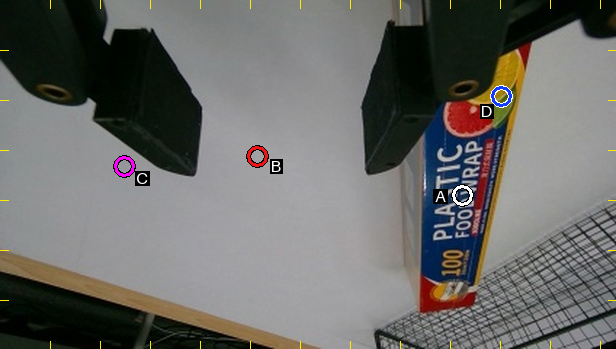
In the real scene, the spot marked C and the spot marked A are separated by 25.1cm, point to point.
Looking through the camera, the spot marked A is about 20.2cm away.
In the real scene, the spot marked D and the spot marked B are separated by 16.6cm, point to point.
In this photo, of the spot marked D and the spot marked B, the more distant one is the spot marked B.
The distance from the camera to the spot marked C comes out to 25.0cm.
